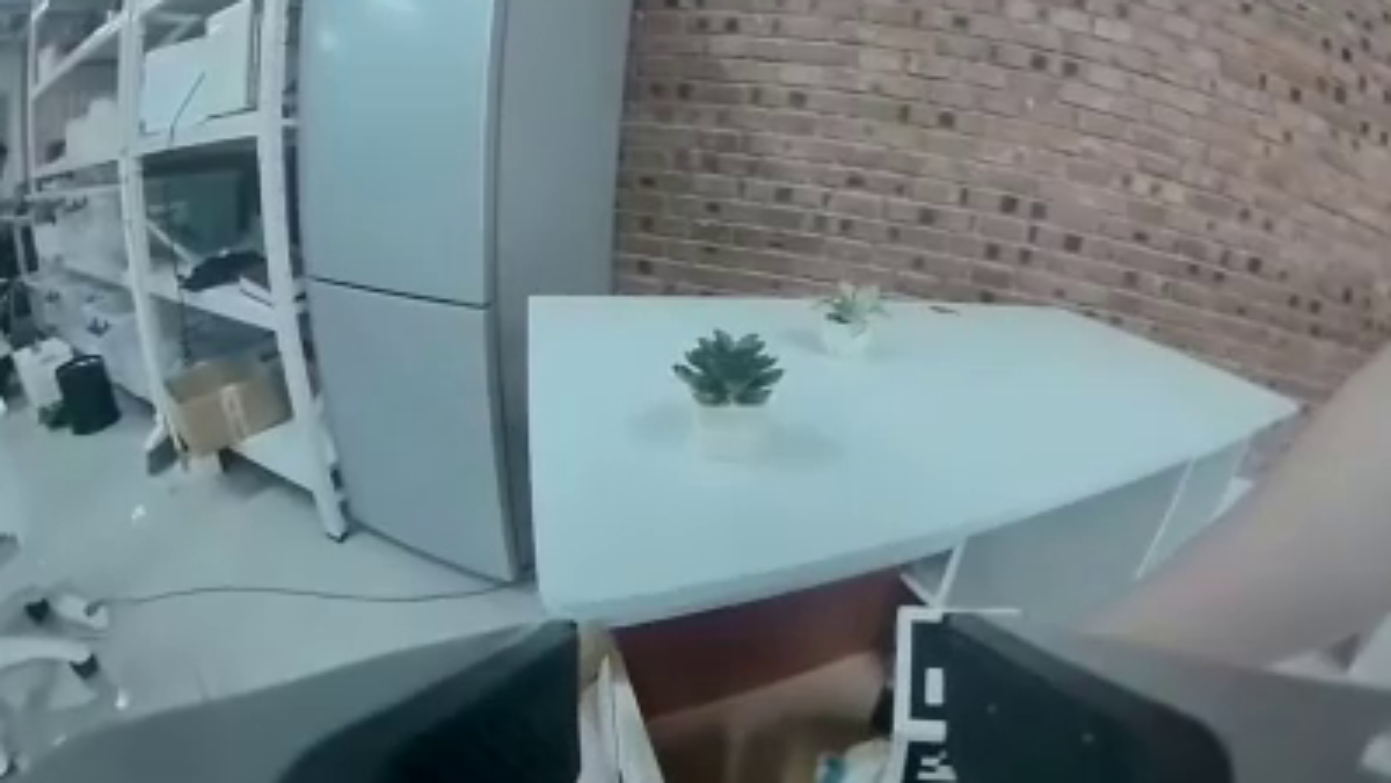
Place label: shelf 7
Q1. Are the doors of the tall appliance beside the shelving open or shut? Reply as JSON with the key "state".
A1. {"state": "shut"}

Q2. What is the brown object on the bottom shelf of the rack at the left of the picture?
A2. A cardboard box

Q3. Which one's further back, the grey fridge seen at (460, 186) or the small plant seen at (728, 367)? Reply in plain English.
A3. The grey fridge, by depth.

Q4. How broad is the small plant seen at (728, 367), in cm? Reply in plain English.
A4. Probably around 6.2 cm.

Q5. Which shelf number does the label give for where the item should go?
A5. Shelf 7

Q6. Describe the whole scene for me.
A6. A white table with two small potted plants on it stands in front of a brick wall. To its left are a tall grey fridge and white shelving holding boxes and other items, with a cable running across the pale floor. Dark gripper jaws show at the bottom edge, and part of what looks like a person's arm is blurred at the right.

